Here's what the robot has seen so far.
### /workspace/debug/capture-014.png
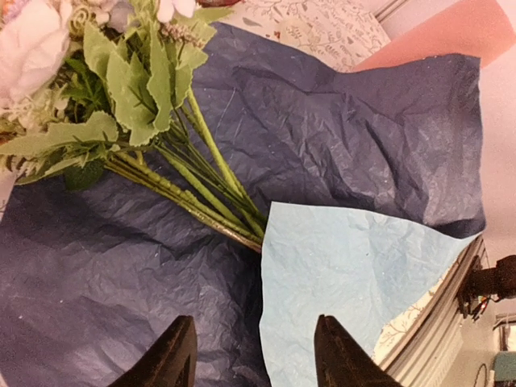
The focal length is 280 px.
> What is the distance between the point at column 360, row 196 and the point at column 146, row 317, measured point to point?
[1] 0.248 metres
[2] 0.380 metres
1
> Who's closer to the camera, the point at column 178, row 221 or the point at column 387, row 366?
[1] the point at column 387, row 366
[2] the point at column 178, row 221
2
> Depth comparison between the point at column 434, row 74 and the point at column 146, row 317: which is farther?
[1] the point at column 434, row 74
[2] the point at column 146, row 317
1
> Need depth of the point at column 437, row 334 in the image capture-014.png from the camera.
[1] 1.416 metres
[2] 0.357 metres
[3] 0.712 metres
2
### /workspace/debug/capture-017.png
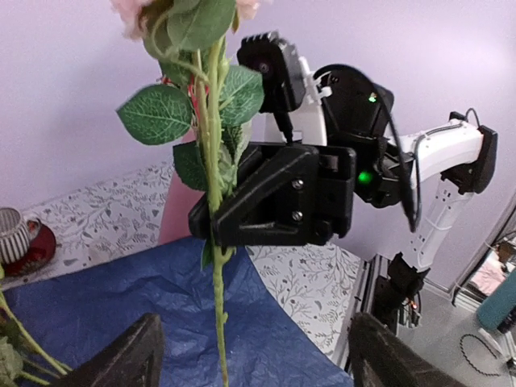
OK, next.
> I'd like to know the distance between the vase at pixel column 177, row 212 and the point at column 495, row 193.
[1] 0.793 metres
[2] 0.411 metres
1
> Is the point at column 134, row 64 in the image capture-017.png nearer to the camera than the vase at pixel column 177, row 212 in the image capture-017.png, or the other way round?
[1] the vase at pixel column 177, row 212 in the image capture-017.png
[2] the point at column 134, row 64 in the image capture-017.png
1
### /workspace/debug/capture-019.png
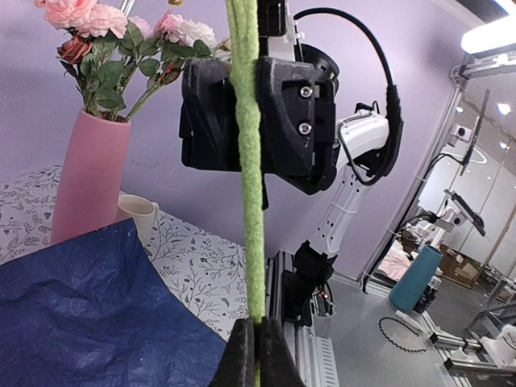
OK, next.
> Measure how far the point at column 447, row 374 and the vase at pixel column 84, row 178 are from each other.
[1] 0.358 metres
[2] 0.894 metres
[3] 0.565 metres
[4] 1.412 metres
2
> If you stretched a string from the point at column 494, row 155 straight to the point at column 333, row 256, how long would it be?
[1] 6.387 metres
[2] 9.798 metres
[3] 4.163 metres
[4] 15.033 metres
3
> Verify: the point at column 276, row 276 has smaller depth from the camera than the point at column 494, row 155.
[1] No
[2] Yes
2
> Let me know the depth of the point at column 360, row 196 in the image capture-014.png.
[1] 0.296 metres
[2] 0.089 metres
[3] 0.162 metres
1
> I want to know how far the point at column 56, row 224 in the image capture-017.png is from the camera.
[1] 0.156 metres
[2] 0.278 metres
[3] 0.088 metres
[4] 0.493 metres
4
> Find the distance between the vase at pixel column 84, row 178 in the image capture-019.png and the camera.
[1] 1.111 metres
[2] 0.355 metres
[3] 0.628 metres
2
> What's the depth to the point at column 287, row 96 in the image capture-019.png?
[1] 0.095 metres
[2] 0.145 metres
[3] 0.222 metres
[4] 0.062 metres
2
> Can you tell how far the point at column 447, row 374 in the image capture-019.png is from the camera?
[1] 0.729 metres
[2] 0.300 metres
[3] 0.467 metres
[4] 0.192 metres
3
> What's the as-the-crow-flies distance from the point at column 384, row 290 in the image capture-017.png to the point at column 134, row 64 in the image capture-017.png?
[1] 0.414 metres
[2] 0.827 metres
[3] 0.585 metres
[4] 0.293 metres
2
